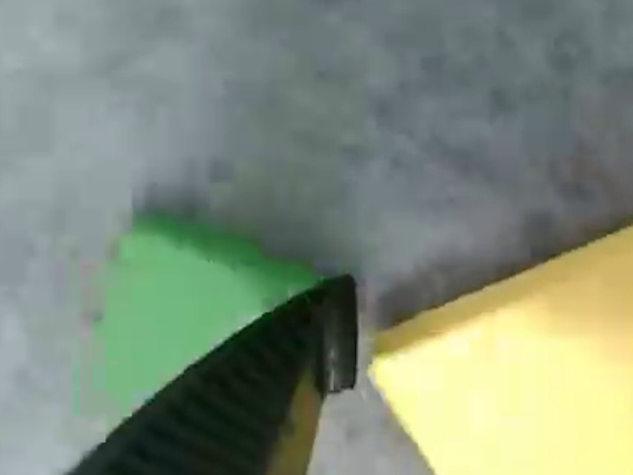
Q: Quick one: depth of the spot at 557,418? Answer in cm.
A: about 12.4 centimeters
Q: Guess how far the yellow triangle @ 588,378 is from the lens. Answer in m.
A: about 0.119 meters
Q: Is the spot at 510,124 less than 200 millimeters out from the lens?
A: yep
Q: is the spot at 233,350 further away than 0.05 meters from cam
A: yep
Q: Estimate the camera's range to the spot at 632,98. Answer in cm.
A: about 11.0 centimeters
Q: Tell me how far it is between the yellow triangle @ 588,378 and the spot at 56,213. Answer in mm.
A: about 103 millimeters
